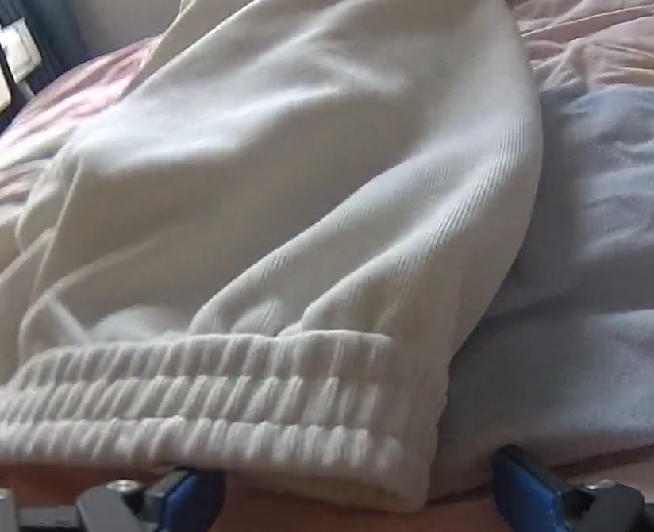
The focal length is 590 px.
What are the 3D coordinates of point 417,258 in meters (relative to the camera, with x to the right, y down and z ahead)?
(0.022, -0.002, 0.146)

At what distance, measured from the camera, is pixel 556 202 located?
0.23 meters

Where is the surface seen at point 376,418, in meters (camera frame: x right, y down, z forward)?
(0.011, 0.034, 0.129)

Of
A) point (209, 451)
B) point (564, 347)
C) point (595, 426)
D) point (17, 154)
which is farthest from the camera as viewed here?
point (17, 154)

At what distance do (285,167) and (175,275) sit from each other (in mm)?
52

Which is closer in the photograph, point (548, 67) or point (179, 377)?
point (179, 377)

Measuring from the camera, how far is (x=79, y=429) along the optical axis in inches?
5.42

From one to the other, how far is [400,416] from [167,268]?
0.313 feet

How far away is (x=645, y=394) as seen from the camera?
156mm

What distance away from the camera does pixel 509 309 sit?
20.1 centimetres

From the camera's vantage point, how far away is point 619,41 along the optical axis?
1.158 feet

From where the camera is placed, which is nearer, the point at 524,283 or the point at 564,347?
the point at 564,347

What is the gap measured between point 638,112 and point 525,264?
0.429ft

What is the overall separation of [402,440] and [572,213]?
139 millimetres

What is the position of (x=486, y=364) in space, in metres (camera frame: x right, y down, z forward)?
(0.052, 0.032, 0.186)

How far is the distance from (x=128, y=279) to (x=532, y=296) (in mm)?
138

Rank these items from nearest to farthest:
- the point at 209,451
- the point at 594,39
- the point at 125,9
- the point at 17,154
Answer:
the point at 209,451, the point at 594,39, the point at 17,154, the point at 125,9

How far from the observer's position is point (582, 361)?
17.4 cm

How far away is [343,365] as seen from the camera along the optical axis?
0.13 meters

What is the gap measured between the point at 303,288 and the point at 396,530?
73 mm

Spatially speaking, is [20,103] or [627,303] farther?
[20,103]

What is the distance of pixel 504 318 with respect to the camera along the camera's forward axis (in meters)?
0.20

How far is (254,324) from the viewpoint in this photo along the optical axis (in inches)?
6.07
